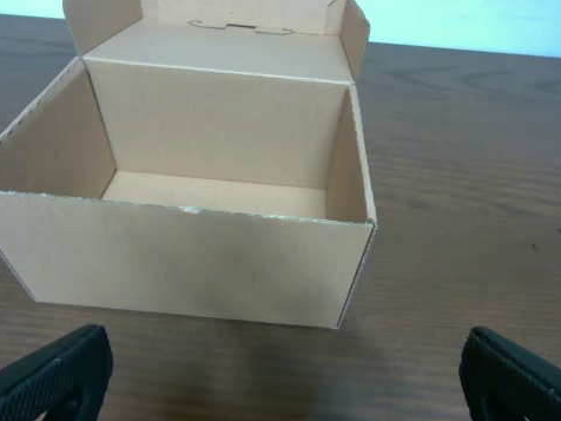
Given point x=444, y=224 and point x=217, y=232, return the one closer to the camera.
point x=217, y=232
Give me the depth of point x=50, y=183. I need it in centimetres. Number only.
23.7
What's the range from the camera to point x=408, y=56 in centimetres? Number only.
54.8
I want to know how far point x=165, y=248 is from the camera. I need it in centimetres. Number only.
19.2
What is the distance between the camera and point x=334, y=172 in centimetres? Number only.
29.0
